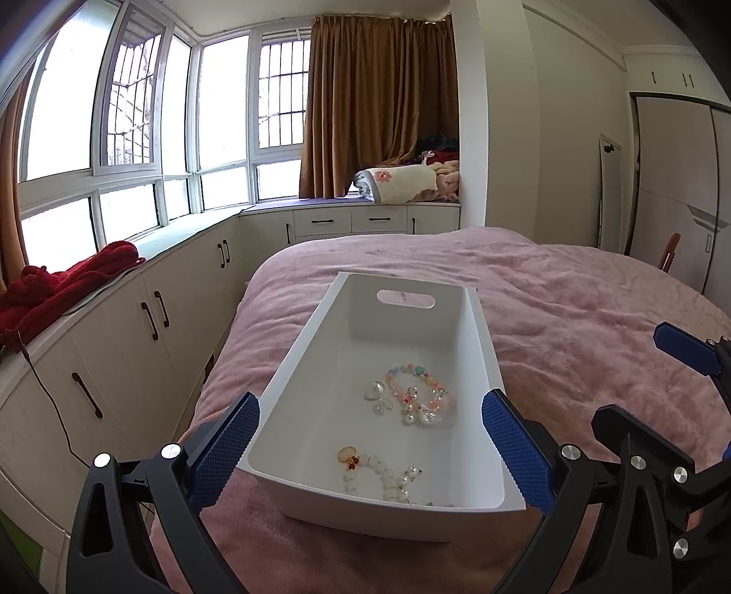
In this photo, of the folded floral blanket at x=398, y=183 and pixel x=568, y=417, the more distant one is the folded floral blanket at x=398, y=183.
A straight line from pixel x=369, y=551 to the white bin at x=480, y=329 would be 23.3 centimeters long.
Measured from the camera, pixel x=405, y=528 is 15.5 centimeters away.
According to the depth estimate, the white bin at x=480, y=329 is 27.2 centimeters from the camera.
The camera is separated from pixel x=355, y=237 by 83.5 centimeters.
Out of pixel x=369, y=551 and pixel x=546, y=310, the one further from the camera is pixel x=546, y=310.
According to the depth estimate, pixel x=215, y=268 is 121.7 centimeters from the camera.
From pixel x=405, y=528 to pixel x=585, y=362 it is 38.1 centimeters.
